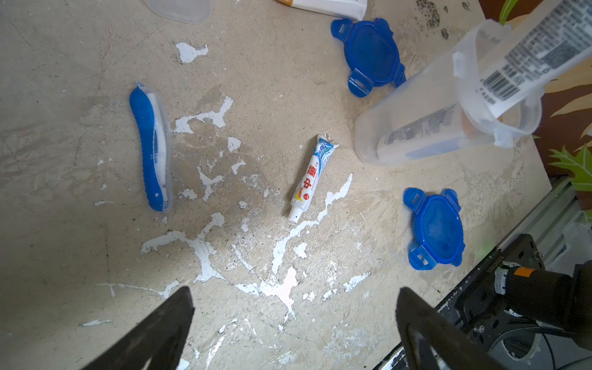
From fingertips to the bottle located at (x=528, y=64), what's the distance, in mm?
182 millimeters
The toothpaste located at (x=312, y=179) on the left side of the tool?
no
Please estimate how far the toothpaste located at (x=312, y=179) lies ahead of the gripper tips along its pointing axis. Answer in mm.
136 millimeters
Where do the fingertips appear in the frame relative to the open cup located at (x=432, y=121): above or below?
below
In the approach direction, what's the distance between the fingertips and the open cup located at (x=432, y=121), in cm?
10.5 centimeters
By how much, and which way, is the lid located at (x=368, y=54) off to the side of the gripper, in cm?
10.2 centimeters right
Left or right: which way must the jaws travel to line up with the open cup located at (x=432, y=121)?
right
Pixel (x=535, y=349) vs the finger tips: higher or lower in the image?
lower
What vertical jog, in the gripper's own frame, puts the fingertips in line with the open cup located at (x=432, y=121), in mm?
54 millimeters up
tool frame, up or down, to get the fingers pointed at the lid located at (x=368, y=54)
up
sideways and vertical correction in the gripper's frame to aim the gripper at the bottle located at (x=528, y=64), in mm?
138 millimeters right, then 91 millimeters up
